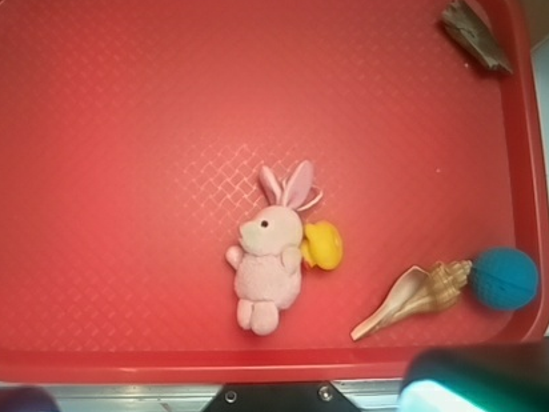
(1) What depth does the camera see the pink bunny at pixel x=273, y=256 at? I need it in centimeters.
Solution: 30.1 cm
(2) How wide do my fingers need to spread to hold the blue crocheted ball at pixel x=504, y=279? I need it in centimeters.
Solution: 4.5 cm
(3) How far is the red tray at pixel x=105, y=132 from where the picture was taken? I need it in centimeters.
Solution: 32.7 cm
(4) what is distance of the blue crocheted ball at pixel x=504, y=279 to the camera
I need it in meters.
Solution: 0.293 m
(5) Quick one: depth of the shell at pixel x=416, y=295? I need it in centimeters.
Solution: 30.4 cm
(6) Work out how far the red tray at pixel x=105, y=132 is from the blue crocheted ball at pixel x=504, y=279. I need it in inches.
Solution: 11.9 in
